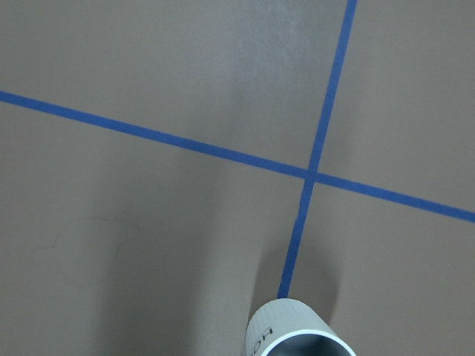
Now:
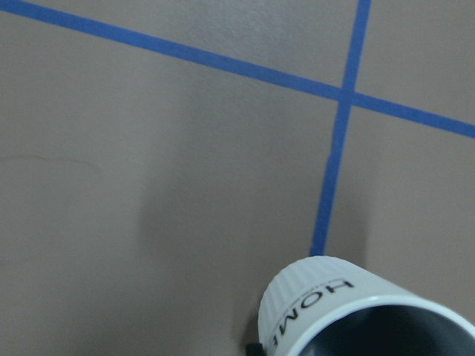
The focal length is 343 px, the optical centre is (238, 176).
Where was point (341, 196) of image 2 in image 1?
[304, 249]
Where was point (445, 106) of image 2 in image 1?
[389, 181]
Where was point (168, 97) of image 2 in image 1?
[180, 177]
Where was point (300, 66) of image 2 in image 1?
[276, 153]
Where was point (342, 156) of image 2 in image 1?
[306, 219]
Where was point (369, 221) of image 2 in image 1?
[325, 268]
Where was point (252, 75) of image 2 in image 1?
[240, 160]
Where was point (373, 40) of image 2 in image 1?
[333, 132]
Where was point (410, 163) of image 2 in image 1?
[359, 225]
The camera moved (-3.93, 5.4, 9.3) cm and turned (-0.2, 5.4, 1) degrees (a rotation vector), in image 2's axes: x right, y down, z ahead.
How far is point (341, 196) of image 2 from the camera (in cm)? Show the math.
In image 1: (304, 249)
Lens distortion: small
Corrected for the turn = (304, 249) rotated by (0.2, -5.4, -1) degrees = (272, 246)
Disparity in x = 272 - 341 = -69 px
Pixels from centre = 272 - 238 = 34 px
Depth = (focal length · move right - pixels from centre · move ahead) / disparity = (343 · (-3.93) - 34 · 9.3) / (-69) = (-1347.99 - 316.2) / (-69) = -1664.19 / (-69) = 24.1 cm
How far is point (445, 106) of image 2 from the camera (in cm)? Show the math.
In image 1: (389, 181)
Lens distortion: small
Corrected for the turn = (389, 181) rotated by (0.2, -5.4, -1) degrees = (352, 177)
Disparity in x = 352 - 445 = -93 px
Pixels from centre = 352 - 238 = 114 px
Depth = (focal length · move right - pixels from centre · move ahead) / disparity = (343 · (-3.93) - 114 · 9.3) / (-93) = (-1347.99 - 1060.2) / (-93) = -2408.19 / (-93) = 25.9 cm
